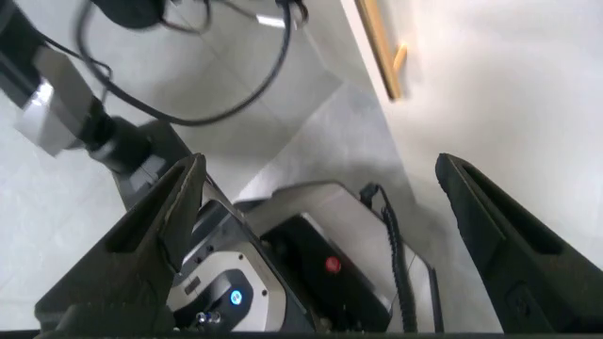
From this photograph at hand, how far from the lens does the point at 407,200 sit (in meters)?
0.79

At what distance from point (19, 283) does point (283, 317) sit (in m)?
0.79

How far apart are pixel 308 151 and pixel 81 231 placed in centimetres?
64.8

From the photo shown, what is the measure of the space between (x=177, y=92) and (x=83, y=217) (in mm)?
382

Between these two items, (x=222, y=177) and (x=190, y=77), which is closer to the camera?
(x=190, y=77)

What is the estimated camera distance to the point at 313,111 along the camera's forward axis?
0.95m

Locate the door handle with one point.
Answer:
(382, 42)

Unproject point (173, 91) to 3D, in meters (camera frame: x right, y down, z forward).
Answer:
(-0.283, -0.172, 0.681)

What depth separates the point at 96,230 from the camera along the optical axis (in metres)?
0.78

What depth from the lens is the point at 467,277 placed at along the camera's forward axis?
668mm

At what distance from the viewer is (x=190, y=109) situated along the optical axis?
2.386 feet

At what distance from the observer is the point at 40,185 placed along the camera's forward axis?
0.64 meters

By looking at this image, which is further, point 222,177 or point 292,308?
point 222,177

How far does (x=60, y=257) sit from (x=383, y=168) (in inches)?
34.23

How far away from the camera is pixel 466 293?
65.8cm

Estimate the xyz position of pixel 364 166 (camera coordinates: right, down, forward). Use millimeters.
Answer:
(178, -9, 878)

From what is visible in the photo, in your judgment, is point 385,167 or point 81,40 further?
point 385,167

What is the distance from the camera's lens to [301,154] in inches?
39.11
